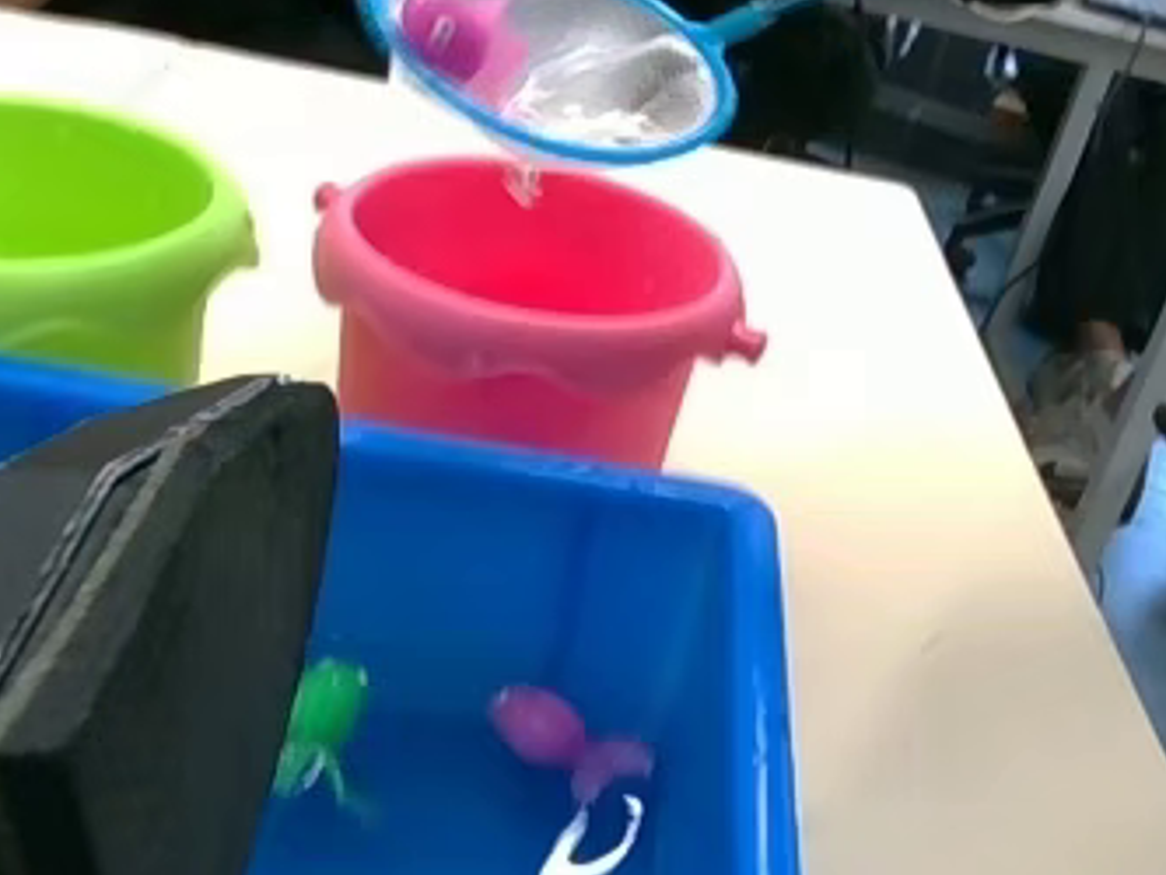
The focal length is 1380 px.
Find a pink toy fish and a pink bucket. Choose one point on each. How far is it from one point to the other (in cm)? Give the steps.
Pink toy fish: at (537, 726), depth ≈ 30.3 cm
Pink bucket: at (547, 323), depth ≈ 32.5 cm
Difference across the image ≈ 8.9 cm
Depth difference = 32.5 − 30.3 = 2.2 cm
Straight-line distance = √(difference across the image² + depth difference²) = √(8.9² + 2.2²) = 9.2 cm
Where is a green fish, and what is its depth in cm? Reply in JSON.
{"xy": [337, 691], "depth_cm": 29.5}
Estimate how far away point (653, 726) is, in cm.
30.8
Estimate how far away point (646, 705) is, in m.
0.307
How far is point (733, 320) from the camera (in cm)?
36.1
